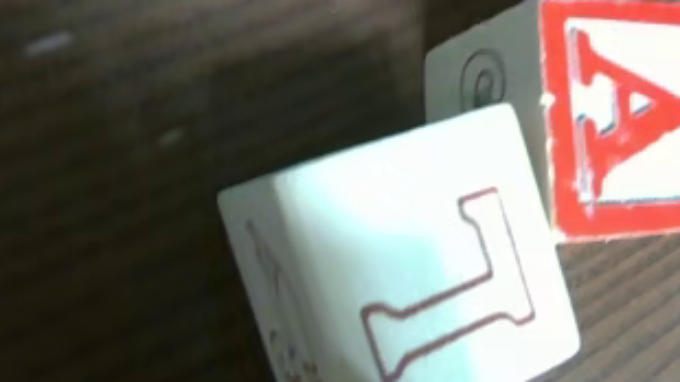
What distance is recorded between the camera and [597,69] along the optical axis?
3.25 inches

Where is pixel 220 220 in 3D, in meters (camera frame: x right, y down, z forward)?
(-0.016, 0.004, 0.098)

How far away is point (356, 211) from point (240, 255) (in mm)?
27

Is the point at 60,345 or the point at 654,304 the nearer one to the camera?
the point at 60,345

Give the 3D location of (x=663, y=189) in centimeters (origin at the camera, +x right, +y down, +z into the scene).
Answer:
(4.0, 0.0, 8.5)

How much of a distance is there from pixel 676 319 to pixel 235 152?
3.38 inches

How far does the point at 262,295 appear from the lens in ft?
0.294

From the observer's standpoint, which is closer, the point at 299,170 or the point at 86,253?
the point at 299,170

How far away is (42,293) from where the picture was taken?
9.0cm

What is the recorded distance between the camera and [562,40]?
0.267ft

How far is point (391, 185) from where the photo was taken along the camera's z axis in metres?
0.073

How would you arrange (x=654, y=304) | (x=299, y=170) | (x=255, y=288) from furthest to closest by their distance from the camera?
(x=654, y=304), (x=255, y=288), (x=299, y=170)

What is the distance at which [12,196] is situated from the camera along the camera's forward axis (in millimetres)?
90

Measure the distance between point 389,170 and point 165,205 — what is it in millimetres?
36

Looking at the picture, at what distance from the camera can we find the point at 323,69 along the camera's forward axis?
0.105 metres

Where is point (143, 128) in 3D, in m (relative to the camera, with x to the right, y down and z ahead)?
(-0.025, -0.008, 0.095)

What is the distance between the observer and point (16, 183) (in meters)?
0.090

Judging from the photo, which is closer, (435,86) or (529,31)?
(529,31)

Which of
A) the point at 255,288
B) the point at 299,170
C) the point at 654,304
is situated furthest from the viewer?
the point at 654,304

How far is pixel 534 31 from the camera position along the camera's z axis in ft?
0.268

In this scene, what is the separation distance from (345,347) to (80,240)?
0.040 meters
